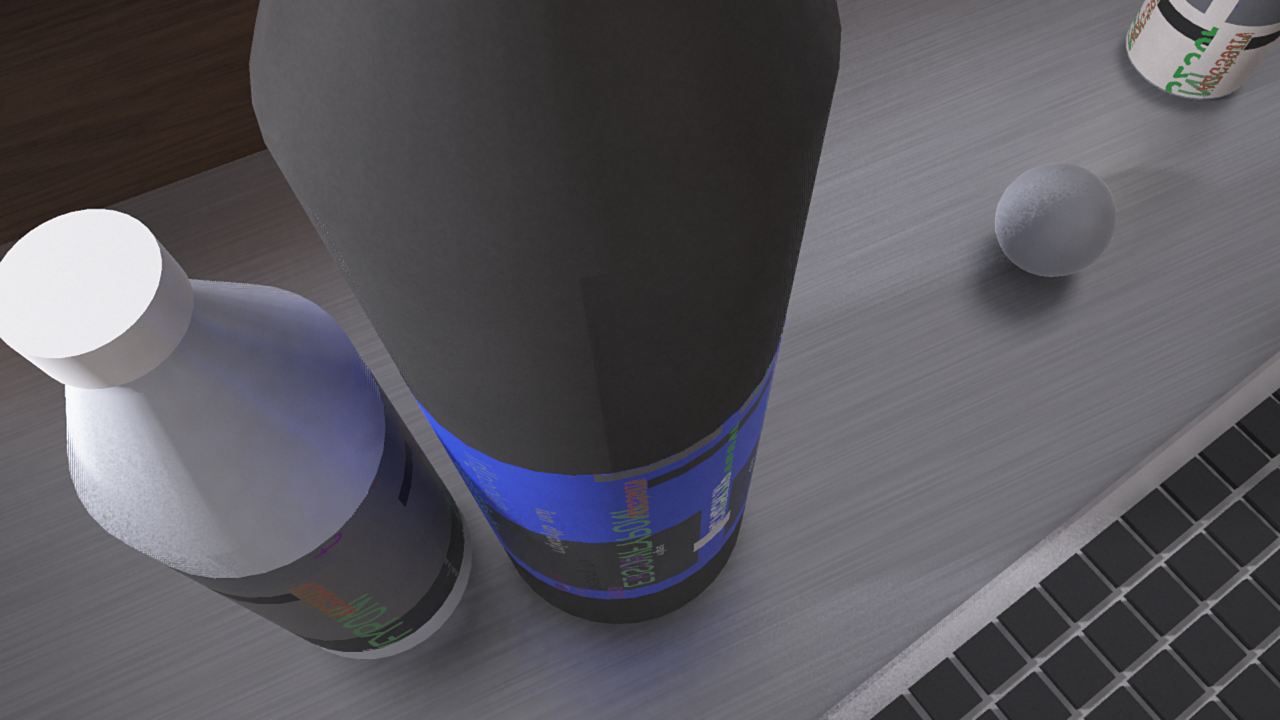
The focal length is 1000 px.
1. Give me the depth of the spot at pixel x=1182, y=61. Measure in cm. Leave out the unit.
40.9
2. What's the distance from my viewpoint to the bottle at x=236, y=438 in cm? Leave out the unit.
20.2
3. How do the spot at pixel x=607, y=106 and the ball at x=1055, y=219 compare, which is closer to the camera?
spot at pixel x=607, y=106
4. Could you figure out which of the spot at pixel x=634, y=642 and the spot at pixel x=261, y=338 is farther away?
spot at pixel x=634, y=642
